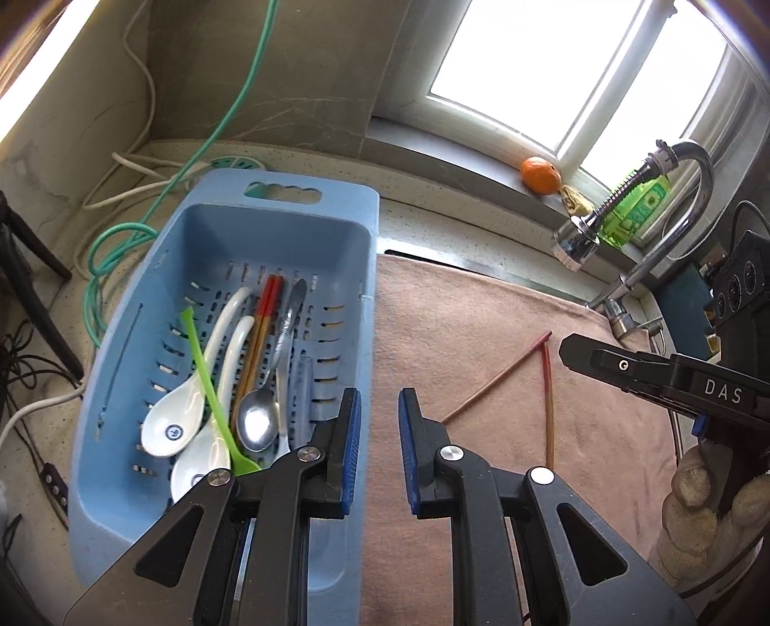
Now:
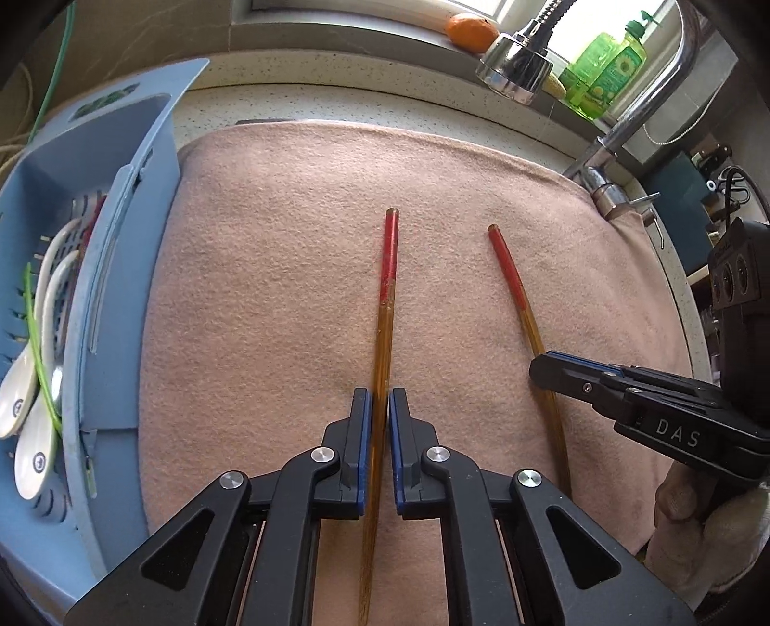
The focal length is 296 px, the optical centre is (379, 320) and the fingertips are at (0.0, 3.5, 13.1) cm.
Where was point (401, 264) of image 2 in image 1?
[497, 380]
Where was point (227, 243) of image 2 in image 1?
[406, 355]
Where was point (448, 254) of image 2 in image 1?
[520, 374]
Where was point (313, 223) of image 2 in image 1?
[452, 350]
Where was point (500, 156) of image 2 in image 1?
[552, 300]
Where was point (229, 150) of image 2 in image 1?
[391, 278]
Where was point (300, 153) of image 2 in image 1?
[438, 293]
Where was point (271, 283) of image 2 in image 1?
[433, 385]
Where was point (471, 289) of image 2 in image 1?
[529, 397]
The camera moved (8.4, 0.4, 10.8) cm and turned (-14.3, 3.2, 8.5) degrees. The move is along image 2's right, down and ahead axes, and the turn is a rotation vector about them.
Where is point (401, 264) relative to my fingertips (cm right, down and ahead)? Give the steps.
Same point in image 1: (497, 380)
Lens distortion: too large to triangulate
Depth ~ 15.5 cm
Right of the camera = (x - centre x) * depth / focal length = (401 - 379) * 15.5 / 296 = 1.2 cm
Down from the camera = (y - centre y) * depth / focal length = (264 - 320) * 15.5 / 296 = -2.9 cm
Offset = (right, down, depth) - fingertips = (1.2, -2.9, 15.5) - (0.0, 3.5, 13.1) = (1.2, -6.4, 2.4) cm
Between the fingers? no
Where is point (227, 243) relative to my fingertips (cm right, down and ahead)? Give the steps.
Same point in image 1: (406, 355)
Lens distortion: too large to triangulate
Depth ~ 13.2 cm
Right of the camera ~ -7.7 cm
Down from the camera ~ -3.9 cm
Offset = (right, down, depth) - fingertips = (-7.7, -3.9, 13.2) - (0.0, 3.5, 13.1) = (-7.7, -7.4, 0.1) cm
Between the fingers? no
